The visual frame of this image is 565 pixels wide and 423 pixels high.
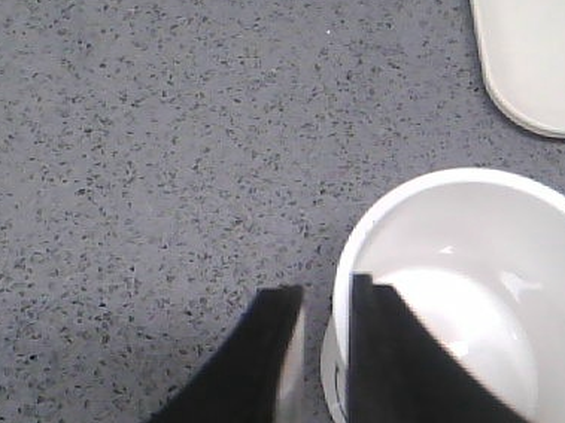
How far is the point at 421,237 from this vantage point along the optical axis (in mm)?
263

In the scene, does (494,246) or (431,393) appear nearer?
(431,393)

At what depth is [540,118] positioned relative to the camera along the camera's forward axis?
1.105ft

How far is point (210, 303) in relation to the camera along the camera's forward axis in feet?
0.971

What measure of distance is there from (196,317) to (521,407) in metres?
0.127

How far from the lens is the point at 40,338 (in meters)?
0.287

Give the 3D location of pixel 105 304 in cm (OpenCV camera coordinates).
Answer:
(-6.9, 3.6, 29.4)

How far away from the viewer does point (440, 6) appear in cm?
36.3

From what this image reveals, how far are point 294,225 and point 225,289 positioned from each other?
0.040m

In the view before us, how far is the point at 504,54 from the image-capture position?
1.154 feet

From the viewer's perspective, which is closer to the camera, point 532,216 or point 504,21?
point 532,216

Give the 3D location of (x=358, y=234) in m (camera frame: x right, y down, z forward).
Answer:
(0.023, 0.007, 0.216)

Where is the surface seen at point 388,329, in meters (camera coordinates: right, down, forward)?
(0.014, 0.016, 0.098)

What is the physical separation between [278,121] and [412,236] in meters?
0.098

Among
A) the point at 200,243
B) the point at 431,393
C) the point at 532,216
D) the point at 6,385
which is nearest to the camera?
the point at 431,393

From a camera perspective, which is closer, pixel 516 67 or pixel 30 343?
pixel 30 343

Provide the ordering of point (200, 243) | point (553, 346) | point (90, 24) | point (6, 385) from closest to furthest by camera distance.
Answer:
point (553, 346), point (6, 385), point (200, 243), point (90, 24)

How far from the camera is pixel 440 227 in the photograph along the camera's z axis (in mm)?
256

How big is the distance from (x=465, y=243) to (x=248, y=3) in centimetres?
16.9

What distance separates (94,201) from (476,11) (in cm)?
19.9

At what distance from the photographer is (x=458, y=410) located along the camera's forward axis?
0.257ft

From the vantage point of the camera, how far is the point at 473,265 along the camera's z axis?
27.7cm

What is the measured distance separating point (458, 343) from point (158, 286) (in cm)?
12.0
